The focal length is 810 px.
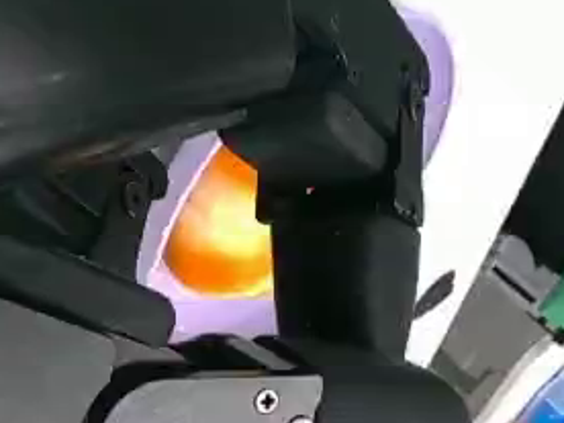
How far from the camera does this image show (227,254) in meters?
0.37

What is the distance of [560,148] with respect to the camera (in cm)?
85.8

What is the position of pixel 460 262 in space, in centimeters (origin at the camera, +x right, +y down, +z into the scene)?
(16.2, 4.7, 72.7)

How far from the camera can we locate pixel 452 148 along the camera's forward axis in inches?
21.44

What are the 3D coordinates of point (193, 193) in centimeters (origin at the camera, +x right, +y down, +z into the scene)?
(-3.7, -0.7, 33.9)

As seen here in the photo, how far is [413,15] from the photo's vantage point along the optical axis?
0.34 meters

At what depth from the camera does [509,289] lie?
999mm

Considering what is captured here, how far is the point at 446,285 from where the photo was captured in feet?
2.43

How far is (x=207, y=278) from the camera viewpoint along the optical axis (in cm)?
36.5

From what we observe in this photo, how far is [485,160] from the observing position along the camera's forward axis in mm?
608

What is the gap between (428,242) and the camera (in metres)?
0.63
